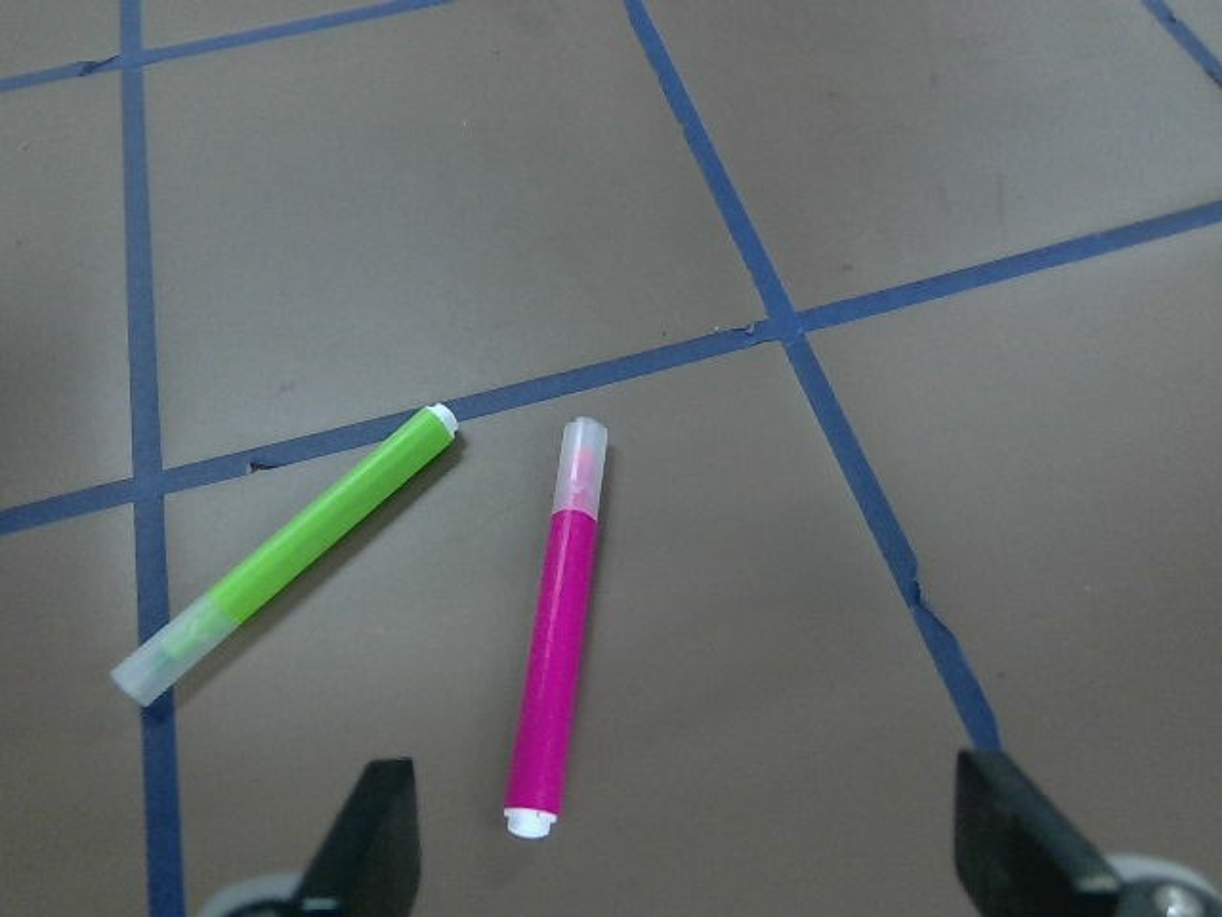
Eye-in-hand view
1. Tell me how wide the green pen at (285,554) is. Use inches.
0.6 inches
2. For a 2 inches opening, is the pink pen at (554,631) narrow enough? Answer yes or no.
yes
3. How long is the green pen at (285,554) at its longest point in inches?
5.2 inches
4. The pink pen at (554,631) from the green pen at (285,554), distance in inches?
3.6 inches
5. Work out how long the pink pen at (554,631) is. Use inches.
5.3 inches
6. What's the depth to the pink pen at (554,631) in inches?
10.8 inches
